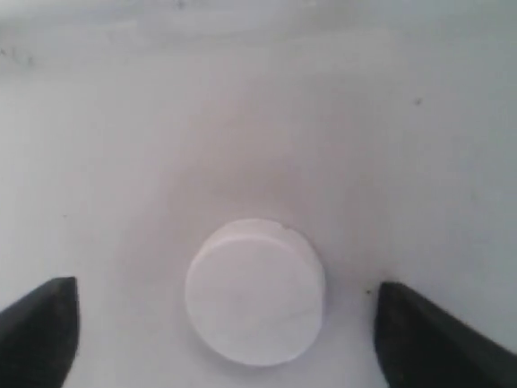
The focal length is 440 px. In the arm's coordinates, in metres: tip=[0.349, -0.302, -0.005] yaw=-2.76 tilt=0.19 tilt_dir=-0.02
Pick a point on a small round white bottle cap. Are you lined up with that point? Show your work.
Small round white bottle cap: at (255, 291)
Where the gripper would land: (237, 303)
Error right in the image ≈ 0.005 m
Error up in the image ≈ 0.004 m
Image right, in the arm's axes = (cos(yaw), sin(yaw)) = (cos(-2.76), sin(-2.76)) = (-0.928, -0.372)
Image up, in the arm's axes = (-sin(yaw), cos(yaw)) = (0.372, -0.928)
Move = error right · image right + error up · image up = 0.005 · (-0.928, -0.372) + 0.004 · (0.372, -0.928) = (-0.003, -0.006) m
Goal = tip + move = (0.349, -0.302) + (-0.003, -0.006) = (0.346, -0.308) m
Length of the move = √((-0.003)² + (-0.006)²) = 0.007 m
Lined up (within 0.02 m)? 0.007 < 0.02, so yes
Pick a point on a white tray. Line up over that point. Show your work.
White tray: at (231, 107)
Where the gripper would land: (237, 303)
Error right in the image ≈ -0.004 m
Error up in the image ≈ 0.054 m
Image right, in the arm's axes = (cos(yaw), sin(yaw)) = (cos(-2.76), sin(-2.76)) = (-0.928, -0.372)
Image up, in the arm's axes = (-sin(yaw), cos(yaw)) = (0.372, -0.928)
Move = error right · image right + error up · image up = -0.004 · (-0.928, -0.372) + 0.054 · (0.372, -0.928) = (0.024, -0.049) m
Goal = tip + move = (0.349, -0.302) + (0.024, -0.049) = (0.373, -0.351) m
Length of the move = √(0.024² + (-0.049)²) = 0.055 m
Lined up to begin with (within 0.02 m)? 0.055 ≥ 0.02, so no
